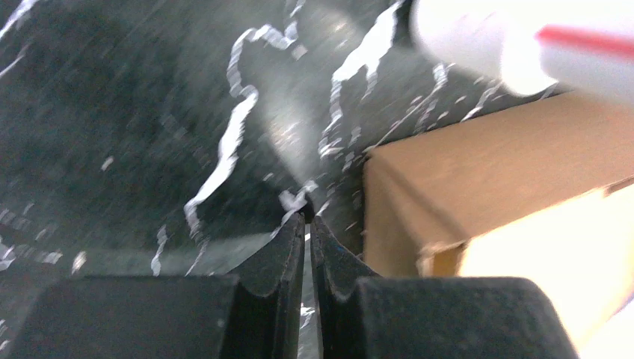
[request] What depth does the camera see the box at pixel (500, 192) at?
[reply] About 11.5 cm from the camera.
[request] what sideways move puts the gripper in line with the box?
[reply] Close to 7.0 cm to the right.
